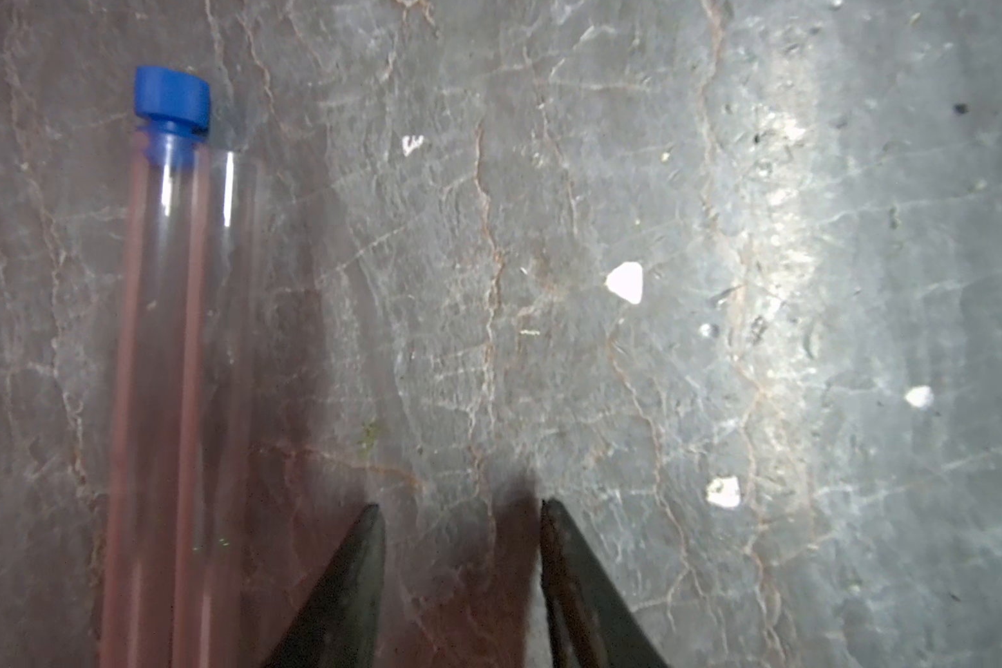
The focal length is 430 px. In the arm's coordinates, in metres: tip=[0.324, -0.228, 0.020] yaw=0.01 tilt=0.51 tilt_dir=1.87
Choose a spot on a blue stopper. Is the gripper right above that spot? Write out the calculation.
Blue stopper: pixel (172, 96)
Where the gripper would land: (471, 503)
Gap right in the image: about -0.065 m
Gap up in the image: about 0.089 m
Image right, in the arm's axes = (cos(yaw), sin(yaw)) = (cos(0.01), sin(0.01)) = (1.000, 0.010)
Image up, in the arm's axes = (-sin(yaw), cos(yaw)) = (-0.010, 1.000)
Move = gap right * image right + gap up * image up = -0.065 * (1.000, 0.010) + 0.089 * (-0.010, 1.000) = (-0.066, 0.088) m
Goal = tip + move = (0.324, -0.228) + (-0.066, 0.088) = (0.258, -0.140) m
Distance to move = sqrt((-0.066)^2 + 0.088^2) = 0.110 m
Lined up (within 0.02 m)? 0.110 >= 0.02, so no
